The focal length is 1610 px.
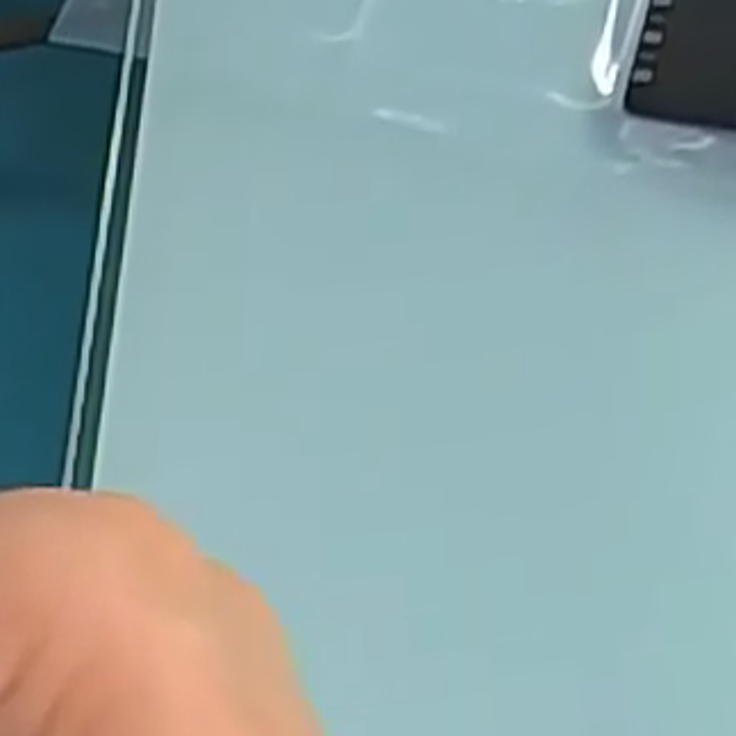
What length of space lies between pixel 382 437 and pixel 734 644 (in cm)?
9.2

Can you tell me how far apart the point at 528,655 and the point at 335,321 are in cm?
9.4

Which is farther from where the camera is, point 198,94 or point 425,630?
point 425,630

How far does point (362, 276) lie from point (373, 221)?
1.3 centimetres

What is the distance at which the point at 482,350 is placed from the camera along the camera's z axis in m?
0.333

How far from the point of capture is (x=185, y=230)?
31.9 centimetres

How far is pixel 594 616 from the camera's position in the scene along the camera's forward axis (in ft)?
1.187

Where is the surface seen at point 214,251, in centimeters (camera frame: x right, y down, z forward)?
(-3.1, -2.3, 32.2)

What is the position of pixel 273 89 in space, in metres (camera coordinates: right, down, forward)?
(-0.018, -0.054, 0.310)

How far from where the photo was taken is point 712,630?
35.9 cm

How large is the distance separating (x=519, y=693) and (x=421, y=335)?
0.093m

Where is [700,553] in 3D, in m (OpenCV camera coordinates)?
(0.072, 0.040, 0.352)

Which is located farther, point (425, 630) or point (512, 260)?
point (425, 630)

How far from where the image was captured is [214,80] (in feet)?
1.019

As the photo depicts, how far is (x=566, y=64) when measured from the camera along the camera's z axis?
314mm

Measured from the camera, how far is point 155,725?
0.119 m

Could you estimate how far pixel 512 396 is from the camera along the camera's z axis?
1.113 feet

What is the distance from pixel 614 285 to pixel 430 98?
0.172 ft

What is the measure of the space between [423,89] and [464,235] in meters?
0.030

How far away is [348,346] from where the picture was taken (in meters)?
0.333
